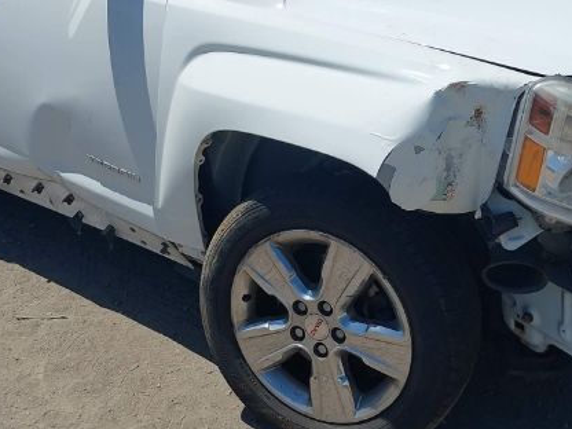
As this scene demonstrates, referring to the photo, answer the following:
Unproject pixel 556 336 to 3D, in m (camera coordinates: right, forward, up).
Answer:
(0.74, 2.77, -0.33)

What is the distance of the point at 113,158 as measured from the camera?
11.2 feet

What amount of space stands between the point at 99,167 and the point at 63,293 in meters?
0.92

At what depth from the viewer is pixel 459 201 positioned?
2.56m

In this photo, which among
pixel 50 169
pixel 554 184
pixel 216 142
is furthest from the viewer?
pixel 50 169

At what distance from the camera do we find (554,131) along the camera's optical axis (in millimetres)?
2512

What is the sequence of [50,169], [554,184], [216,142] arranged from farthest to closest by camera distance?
[50,169], [216,142], [554,184]

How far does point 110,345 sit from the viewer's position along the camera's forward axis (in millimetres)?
3836

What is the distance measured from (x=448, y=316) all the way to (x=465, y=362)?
15 cm

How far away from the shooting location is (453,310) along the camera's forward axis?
2.74 meters

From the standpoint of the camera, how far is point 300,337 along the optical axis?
3.08 metres

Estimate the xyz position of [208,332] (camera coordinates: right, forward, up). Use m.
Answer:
(-0.25, 3.27, -0.38)

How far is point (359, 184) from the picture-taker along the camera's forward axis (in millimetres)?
2881

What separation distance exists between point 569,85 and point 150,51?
1.35 m

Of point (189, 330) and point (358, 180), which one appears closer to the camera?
point (358, 180)

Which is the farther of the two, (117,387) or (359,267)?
(117,387)

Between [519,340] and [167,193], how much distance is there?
1.19m

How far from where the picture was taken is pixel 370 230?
2765 mm

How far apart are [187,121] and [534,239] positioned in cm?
108

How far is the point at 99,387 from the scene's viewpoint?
3.57 m

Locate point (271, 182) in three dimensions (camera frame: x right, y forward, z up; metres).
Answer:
(-0.04, 3.11, 0.10)

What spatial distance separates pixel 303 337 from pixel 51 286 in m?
1.60

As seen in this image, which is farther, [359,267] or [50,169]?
[50,169]
